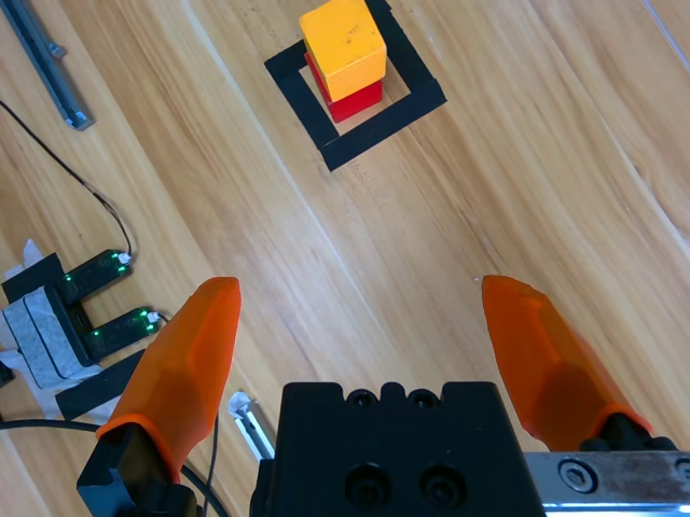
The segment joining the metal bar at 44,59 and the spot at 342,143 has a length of 0.25 m.
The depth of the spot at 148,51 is 0.34 m.
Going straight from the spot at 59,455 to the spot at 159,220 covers 0.21 m.
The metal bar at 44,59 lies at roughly 0.33 m from the camera.
